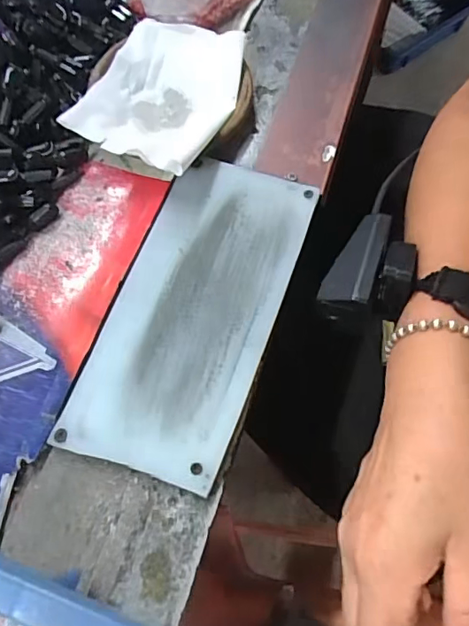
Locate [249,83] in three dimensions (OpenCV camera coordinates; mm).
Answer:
(10, -162, 348)

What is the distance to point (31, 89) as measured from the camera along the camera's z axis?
0.338 meters

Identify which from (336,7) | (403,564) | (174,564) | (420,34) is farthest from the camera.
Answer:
(420,34)

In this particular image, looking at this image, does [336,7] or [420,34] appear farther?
[420,34]

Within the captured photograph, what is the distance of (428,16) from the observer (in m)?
1.164

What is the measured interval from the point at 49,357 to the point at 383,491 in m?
0.198

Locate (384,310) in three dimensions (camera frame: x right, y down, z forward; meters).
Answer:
(0.084, -0.002, 0.285)

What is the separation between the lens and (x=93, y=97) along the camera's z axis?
338 mm

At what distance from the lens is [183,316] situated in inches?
11.84

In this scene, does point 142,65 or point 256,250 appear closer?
point 256,250

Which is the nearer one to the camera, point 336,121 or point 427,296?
point 427,296

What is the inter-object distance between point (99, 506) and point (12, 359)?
0.100m

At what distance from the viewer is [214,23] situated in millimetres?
373

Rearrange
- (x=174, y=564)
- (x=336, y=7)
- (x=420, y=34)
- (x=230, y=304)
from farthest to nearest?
(x=420, y=34)
(x=336, y=7)
(x=230, y=304)
(x=174, y=564)

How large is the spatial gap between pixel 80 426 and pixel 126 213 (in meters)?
0.137

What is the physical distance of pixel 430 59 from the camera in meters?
1.186

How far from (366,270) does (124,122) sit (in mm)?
194

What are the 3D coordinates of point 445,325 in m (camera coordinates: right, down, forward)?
(0.104, 0.006, 0.251)

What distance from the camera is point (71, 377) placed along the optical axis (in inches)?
11.66

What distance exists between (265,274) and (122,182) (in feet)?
0.399

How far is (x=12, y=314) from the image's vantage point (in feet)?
1.036

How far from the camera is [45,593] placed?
0.638 ft
